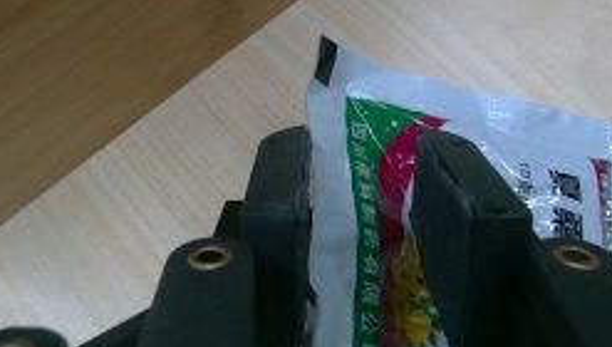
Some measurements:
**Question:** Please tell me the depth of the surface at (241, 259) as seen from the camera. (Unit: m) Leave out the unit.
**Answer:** 0.070

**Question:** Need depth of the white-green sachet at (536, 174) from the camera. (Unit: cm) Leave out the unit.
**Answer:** 10.2

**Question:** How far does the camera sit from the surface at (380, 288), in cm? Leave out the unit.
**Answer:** 9.6

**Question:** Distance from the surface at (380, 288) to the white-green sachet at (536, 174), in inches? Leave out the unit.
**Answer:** 1.5

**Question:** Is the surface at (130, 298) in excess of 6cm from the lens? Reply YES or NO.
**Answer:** YES

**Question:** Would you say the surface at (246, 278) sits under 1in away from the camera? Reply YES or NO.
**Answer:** NO

